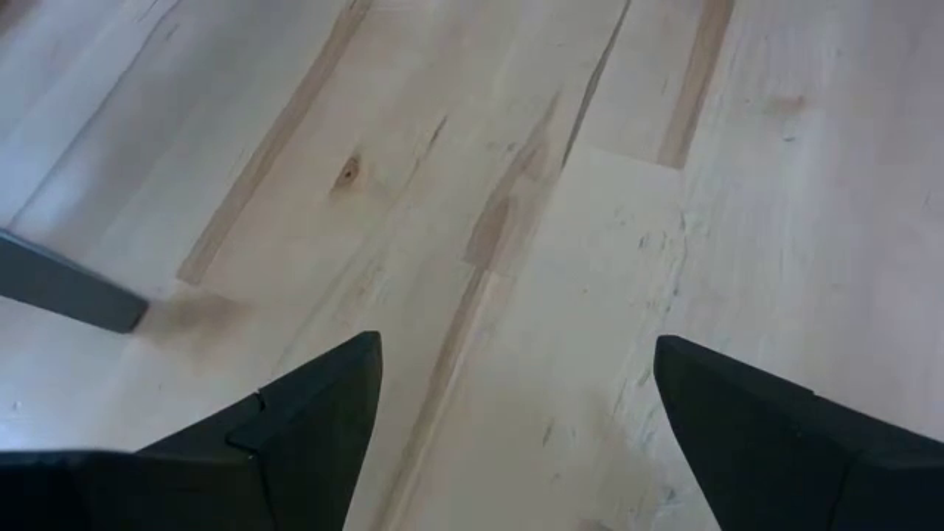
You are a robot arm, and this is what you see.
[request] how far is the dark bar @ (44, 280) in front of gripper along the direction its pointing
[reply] 41 millimetres.
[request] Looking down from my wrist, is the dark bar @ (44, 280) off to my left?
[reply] Yes.
